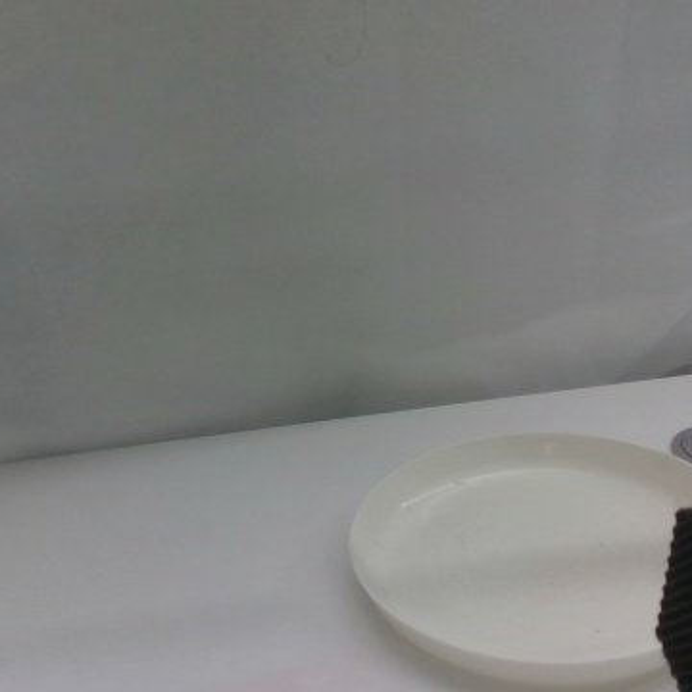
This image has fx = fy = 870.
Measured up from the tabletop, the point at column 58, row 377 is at 5.9 centimetres.
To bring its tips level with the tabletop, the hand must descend 20.1 centimetres.
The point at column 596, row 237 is 9.5 centimetres above the tabletop.
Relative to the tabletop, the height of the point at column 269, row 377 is 3.3 centimetres.
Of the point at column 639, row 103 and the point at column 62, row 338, the point at column 639, row 103 is higher.
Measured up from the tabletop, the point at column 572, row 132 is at 17.0 centimetres.
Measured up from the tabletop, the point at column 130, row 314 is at 9.6 centimetres.
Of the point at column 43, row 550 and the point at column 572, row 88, the point at column 572, row 88 is higher.
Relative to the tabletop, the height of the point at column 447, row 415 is 0.0 centimetres.
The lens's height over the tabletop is 27.3 centimetres.
